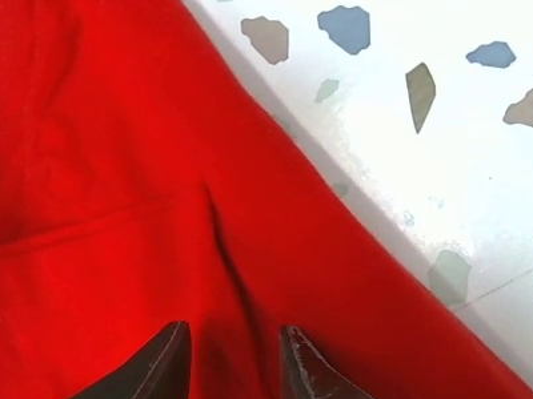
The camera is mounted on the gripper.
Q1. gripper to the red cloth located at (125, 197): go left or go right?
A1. left

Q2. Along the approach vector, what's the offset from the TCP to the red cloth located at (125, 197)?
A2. 2.2 in

